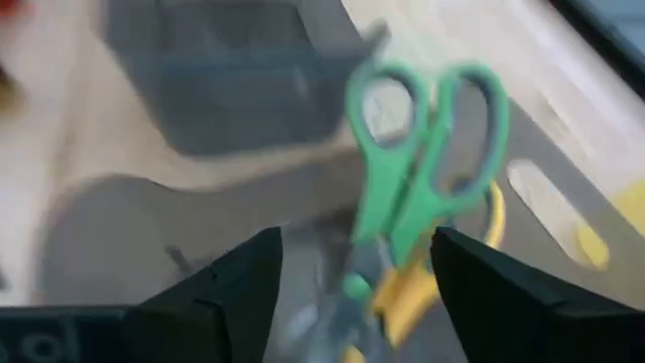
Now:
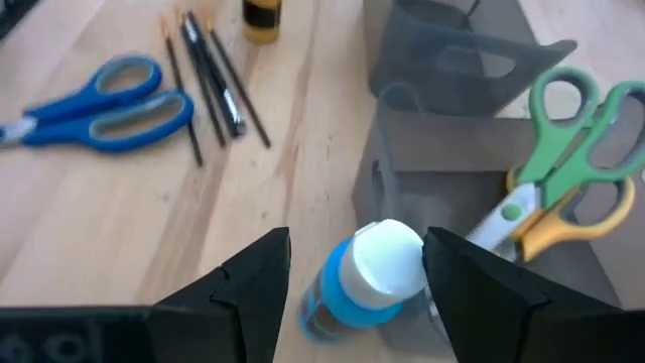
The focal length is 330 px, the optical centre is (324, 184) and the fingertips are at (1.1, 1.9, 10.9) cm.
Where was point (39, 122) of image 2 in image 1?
out of view
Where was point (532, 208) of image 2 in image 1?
[386, 269]
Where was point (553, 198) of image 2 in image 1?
[404, 251]
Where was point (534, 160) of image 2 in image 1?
[370, 203]
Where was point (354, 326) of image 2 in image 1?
out of view
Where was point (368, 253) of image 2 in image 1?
out of view
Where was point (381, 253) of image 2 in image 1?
out of view
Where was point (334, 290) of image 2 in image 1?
out of view
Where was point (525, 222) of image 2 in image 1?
[382, 289]
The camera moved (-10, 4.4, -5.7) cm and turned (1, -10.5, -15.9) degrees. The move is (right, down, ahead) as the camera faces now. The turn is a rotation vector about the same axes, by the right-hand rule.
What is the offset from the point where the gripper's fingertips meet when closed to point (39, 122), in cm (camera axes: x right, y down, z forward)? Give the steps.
Match in image 1: out of view, so can't triangulate
Depth by eye ≈ 21.1 cm
Right of the camera ≈ -18.5 cm
Down from the camera ≈ -4.0 cm
From the fingertips = (right, down, depth) − fingertips = (-18.5, -4.0, 21.1) − (1.1, 1.9, 10.9) = (-19.6, -5.9, 10.2) cm
Would closing now pinch that exact spot? no
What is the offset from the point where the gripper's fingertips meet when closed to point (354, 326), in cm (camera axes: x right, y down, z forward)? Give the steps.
Match in image 1: out of view, so can't triangulate
Depth by eye ≈ 12.5 cm
Right of the camera = (x − centre x) × depth ÷ focal length = (354 − 324) × 12.5 ÷ 330 = 1.1 cm
Down from the camera = (y − centre y) × depth ÷ focal length = (326 − 184) × 12.5 ÷ 330 = 5.4 cm
From the fingertips = (right, down, depth) − fingertips = (1.1, 5.4, 12.5) − (1.1, 1.9, 10.9) = (0.0, 3.5, 1.6) cm
Would closing now pinch that exact spot? no
